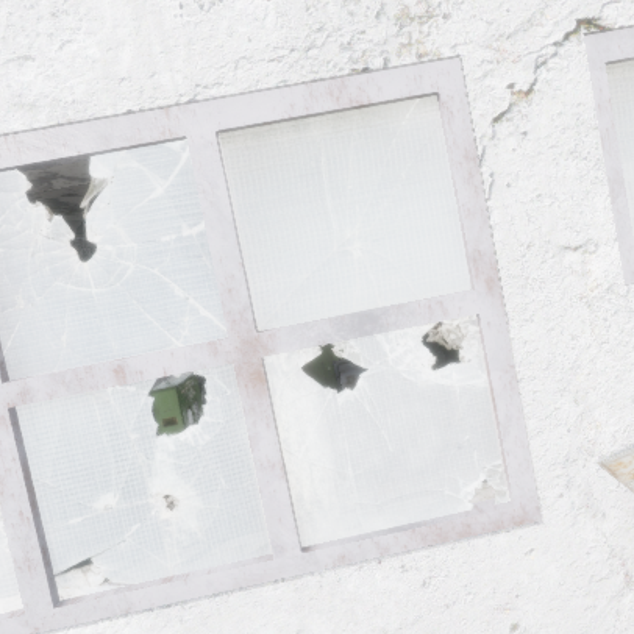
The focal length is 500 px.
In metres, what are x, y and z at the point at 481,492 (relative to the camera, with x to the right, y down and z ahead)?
(2.72, 2.83, 8.18)

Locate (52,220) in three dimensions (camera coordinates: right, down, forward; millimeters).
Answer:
(-7950, -2999, 15891)

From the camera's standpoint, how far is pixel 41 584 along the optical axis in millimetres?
2841

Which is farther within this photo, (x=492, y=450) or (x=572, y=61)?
(x=492, y=450)

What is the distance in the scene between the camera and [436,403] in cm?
1292

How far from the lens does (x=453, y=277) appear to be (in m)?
14.1

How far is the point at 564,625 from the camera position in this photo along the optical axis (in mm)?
2726

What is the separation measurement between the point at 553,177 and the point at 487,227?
424 millimetres

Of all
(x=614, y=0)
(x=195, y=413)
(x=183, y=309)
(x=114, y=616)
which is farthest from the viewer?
(x=183, y=309)

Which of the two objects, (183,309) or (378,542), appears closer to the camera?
(378,542)

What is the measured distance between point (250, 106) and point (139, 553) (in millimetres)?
8529

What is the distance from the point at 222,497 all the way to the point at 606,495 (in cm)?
881

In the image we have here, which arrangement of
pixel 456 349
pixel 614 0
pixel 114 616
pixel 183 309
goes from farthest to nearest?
pixel 183 309, pixel 456 349, pixel 114 616, pixel 614 0

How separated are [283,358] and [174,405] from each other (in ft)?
33.5

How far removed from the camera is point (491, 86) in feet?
7.86

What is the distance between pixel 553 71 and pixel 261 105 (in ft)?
4.96

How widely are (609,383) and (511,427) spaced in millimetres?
572

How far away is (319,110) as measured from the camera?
2.48 metres

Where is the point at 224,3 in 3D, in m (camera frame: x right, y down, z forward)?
(-0.45, -1.55, 2.41)

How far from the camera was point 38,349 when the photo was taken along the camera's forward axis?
31.1 ft

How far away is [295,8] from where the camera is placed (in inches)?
94.2

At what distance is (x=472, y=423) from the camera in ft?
36.3
